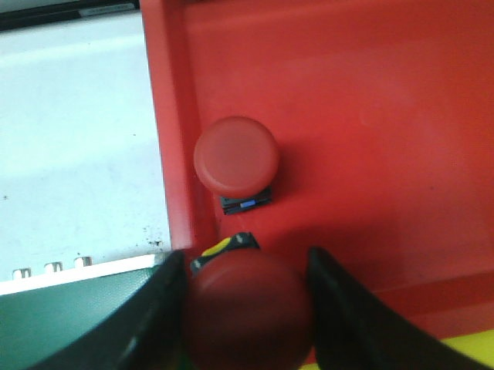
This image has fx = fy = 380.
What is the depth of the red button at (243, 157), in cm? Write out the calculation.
Physical size ≈ 3.7 cm
Endpoints: (194, 157), (279, 157)
Size in the image = 279 - 194 = 85 px
Depth = focal length · physical size / size in the image = 380 · 3.7 / 85 = 16.5 cm
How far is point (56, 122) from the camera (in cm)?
25.1
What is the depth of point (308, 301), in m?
0.10
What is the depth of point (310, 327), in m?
0.10
